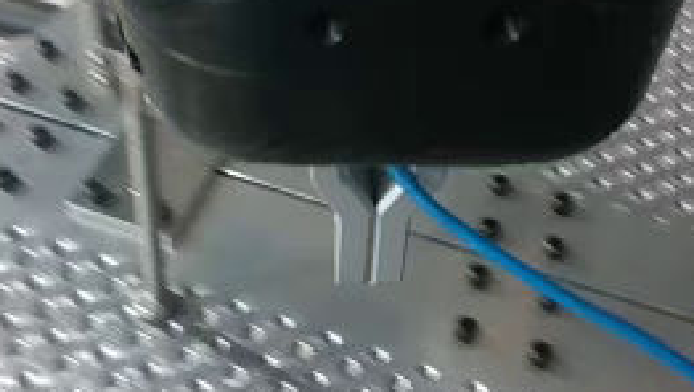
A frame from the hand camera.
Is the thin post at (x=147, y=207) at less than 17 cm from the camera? nope
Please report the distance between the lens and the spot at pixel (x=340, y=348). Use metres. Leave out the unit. 0.322
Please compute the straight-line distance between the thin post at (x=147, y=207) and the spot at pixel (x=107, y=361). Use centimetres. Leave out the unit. 6.7
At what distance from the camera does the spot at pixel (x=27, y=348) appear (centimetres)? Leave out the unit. 30.3
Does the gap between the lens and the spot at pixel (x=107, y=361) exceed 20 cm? yep
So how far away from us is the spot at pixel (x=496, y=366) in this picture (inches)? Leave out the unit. 12.8
